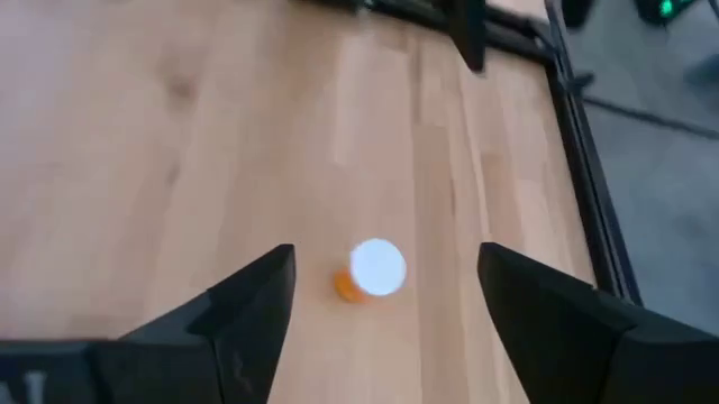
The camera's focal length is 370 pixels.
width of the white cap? 4.5cm.
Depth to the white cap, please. 28.6cm.
